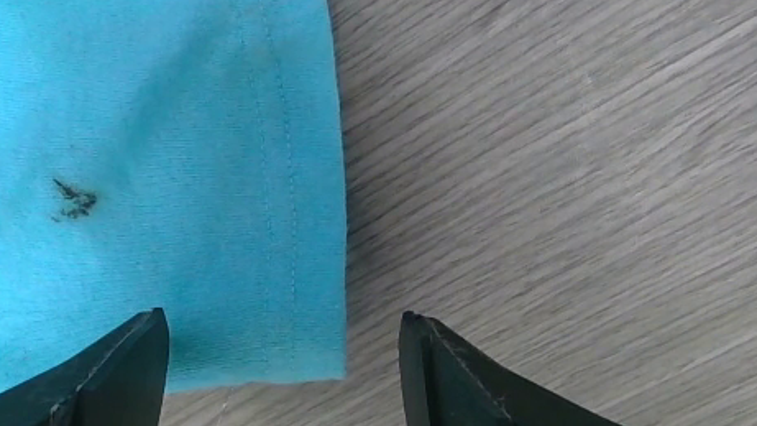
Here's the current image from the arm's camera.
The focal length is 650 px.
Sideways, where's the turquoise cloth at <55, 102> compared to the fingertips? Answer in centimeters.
left 5.5
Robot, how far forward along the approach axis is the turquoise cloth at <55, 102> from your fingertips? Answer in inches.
1.7
